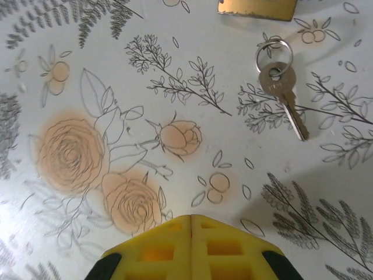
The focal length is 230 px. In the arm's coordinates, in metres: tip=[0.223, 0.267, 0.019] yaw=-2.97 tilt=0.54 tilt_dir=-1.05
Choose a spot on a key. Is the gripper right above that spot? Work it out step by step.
Key: pixel (281, 87)
Going straight down, the gripper lands at: (194, 221)
Error right in the picture ≈ 0.038 m
Error up in the picture ≈ 0.057 m
Picture right, in the arm's axes = (cos(yaw), sin(yaw)) = (cos(-2.97), sin(-2.97)) = (-0.985, -0.171)
Picture up, in the arm's axes = (-sin(yaw), cos(yaw)) = (0.171, -0.985)
Move = error right * picture right + error up * picture up = 0.038 * (-0.985, -0.171) + 0.057 * (0.171, -0.985) = (-0.028, -0.063) m
Target = tip + move = (0.223, 0.267) + (-0.028, -0.063) = (0.195, 0.204) m
Distance to move = sqrt((-0.028)^2 + (-0.063)^2) = 0.069 m
Lined up (within 0.02 m)? 0.069 >= 0.02, so no
